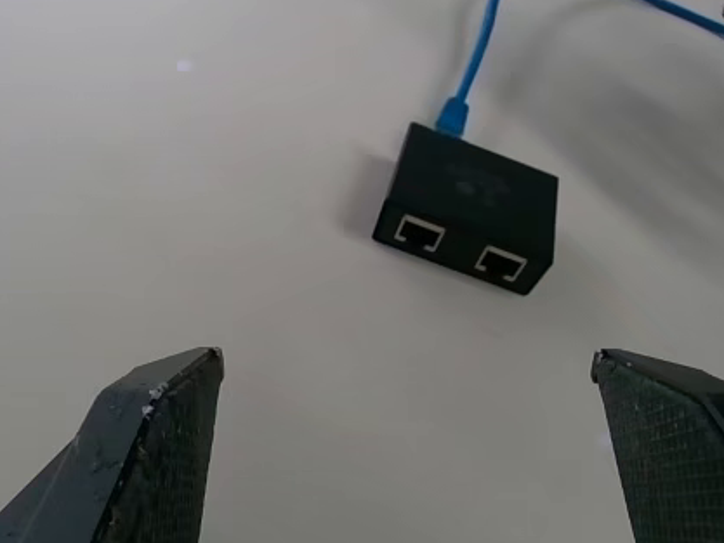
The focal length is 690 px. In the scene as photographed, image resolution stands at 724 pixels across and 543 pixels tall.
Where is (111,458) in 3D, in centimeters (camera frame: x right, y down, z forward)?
(-2.4, 1.8, 6.4)

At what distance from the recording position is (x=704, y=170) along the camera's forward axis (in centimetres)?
29.2

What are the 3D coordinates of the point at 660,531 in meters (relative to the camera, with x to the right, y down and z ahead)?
(0.036, 0.031, 0.081)

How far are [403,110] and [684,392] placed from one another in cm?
19.5

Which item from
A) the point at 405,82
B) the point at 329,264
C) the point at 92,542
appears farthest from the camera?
the point at 405,82

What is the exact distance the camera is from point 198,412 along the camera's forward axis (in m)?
0.088

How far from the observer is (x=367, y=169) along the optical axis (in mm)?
232

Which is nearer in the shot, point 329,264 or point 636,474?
point 636,474

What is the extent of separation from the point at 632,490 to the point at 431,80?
0.209 metres

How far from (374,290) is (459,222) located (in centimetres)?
3.2

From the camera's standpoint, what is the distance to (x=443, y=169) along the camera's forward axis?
219 millimetres

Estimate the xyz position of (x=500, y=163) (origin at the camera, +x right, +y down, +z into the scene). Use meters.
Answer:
(0.045, -0.035, 0.230)

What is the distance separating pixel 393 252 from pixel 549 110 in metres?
0.113

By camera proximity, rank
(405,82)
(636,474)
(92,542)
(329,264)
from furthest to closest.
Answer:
(405,82), (329,264), (636,474), (92,542)

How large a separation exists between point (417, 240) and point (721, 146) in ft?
0.578

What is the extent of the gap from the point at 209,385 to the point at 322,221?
0.120 meters

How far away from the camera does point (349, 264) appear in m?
0.204

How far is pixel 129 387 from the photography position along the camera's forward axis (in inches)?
3.01

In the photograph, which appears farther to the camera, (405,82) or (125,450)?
(405,82)

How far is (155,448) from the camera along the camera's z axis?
2.74 inches

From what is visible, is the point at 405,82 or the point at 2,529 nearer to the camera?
the point at 2,529

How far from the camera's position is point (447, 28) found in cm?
29.6

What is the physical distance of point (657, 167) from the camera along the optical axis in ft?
0.931
